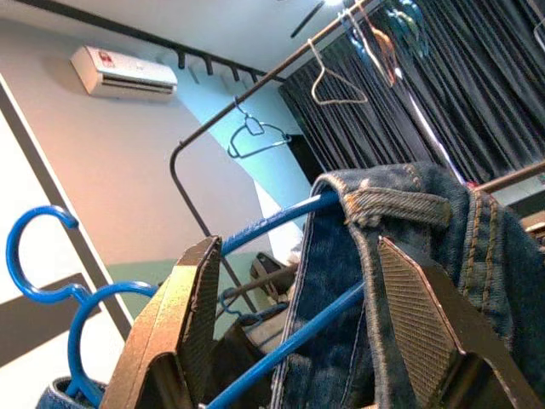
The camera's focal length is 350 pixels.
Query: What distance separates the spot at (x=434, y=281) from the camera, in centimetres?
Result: The camera is 8 centimetres from the spot at (x=434, y=281).
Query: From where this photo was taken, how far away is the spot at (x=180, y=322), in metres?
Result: About 0.07 metres from the camera.
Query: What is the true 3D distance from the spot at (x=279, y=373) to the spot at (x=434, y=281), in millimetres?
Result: About 95 millimetres apart.
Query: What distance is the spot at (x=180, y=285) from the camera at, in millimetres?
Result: Approximately 82 millimetres.
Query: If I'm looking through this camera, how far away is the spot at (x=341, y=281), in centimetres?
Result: The spot at (x=341, y=281) sits about 15 centimetres away.
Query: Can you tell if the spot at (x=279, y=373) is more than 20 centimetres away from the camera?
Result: No
